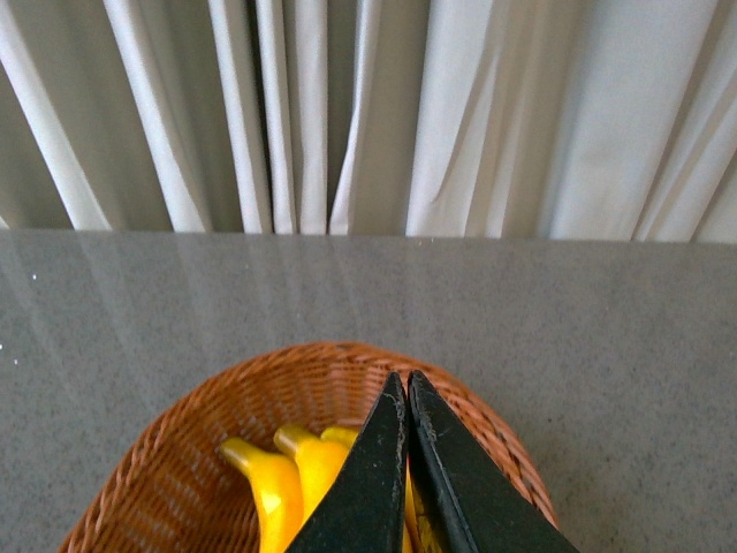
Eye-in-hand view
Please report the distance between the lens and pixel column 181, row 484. Approx. 28.5 cm
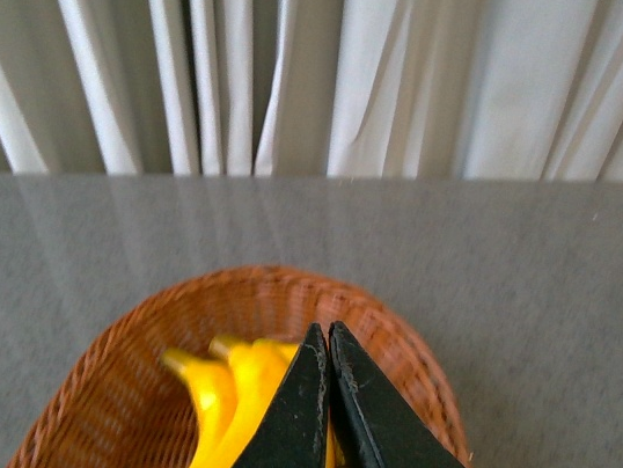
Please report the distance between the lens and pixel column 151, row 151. Approx. 66.4 cm
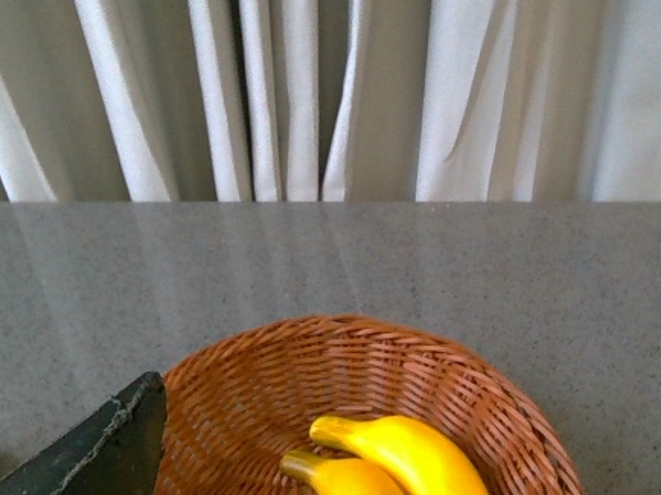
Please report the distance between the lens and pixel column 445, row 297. Approx. 50.8 cm
